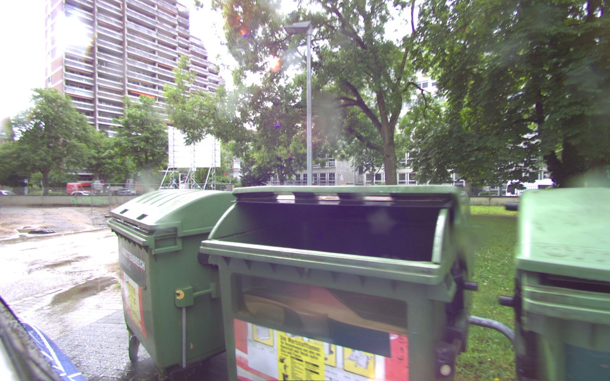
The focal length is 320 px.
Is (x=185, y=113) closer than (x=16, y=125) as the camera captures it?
Yes

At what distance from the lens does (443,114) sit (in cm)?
1701

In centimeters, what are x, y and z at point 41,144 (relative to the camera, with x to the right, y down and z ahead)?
(-2952, -496, 3608)

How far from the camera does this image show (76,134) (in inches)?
1528

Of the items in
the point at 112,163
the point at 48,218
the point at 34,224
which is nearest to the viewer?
the point at 34,224

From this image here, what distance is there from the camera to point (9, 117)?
3495cm

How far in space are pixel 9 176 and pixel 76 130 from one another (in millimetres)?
43022

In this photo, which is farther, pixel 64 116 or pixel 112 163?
pixel 112 163

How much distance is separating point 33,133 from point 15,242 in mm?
33792

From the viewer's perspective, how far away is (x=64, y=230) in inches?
464

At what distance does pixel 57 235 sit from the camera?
1042 centimetres

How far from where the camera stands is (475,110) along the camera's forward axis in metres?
15.0

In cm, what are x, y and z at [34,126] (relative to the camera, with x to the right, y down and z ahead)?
(-3170, -729, 3786)

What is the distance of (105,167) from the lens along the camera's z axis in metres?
51.7

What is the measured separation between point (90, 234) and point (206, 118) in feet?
17.8

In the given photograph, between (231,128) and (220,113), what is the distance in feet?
7.56

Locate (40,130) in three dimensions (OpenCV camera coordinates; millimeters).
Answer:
(-30725, -6734, 37554)

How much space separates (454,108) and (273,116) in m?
10.6

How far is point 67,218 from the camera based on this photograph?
56.7ft

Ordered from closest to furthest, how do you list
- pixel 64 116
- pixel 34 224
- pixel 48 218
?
pixel 34 224, pixel 48 218, pixel 64 116

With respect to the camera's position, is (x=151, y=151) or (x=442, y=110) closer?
(x=442, y=110)

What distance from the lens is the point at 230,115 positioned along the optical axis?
10420 millimetres

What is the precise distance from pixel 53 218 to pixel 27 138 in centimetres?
2397
